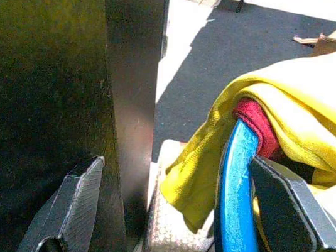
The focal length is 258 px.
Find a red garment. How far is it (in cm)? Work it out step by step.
Pixel: (255, 117)
Edges: (240, 100), (274, 153)
Apparent size = √((274 - 240)² + (153 - 100)²) = 63 px
True size ≈ 3.1 cm
Depth = focal length · true size / apparent size = 258 · 3.1 / 63 = 12.7 cm
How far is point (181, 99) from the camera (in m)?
0.885
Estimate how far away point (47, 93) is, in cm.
8.2
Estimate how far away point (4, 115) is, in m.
0.072
